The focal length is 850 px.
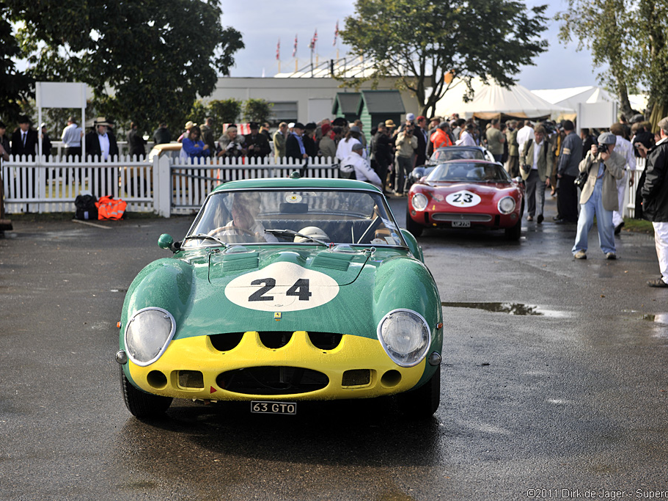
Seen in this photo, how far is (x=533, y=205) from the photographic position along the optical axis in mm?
17066

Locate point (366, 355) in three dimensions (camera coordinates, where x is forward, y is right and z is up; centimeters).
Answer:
(431, 16, -53)

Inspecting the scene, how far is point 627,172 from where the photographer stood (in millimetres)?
15737

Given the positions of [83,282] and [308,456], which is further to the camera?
[83,282]

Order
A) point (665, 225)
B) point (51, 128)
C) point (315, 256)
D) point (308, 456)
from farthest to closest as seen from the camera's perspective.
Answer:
point (51, 128) > point (665, 225) > point (315, 256) > point (308, 456)

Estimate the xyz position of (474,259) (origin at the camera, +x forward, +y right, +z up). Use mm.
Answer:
(11908, 1958, -123)

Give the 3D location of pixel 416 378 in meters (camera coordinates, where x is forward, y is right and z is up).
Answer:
(4.43, 0.43, -0.66)

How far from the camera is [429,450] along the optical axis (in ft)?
14.3

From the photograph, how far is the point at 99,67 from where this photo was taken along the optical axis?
25.3 meters

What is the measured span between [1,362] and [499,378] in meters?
3.55

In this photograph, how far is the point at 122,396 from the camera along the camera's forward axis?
205 inches

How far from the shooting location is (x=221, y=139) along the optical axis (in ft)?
69.2

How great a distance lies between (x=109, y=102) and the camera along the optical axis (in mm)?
28324

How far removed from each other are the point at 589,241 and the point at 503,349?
25.6 ft

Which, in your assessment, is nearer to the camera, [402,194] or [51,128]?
[402,194]

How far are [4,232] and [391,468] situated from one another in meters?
12.2

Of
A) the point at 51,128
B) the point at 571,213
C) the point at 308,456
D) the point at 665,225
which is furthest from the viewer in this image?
the point at 51,128

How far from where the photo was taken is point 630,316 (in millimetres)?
8068

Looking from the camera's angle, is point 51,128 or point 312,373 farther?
point 51,128

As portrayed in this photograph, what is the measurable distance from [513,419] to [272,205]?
233 centimetres

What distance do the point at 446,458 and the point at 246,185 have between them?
2.75m

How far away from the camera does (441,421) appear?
4.86 metres

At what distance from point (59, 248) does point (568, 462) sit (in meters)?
10.1
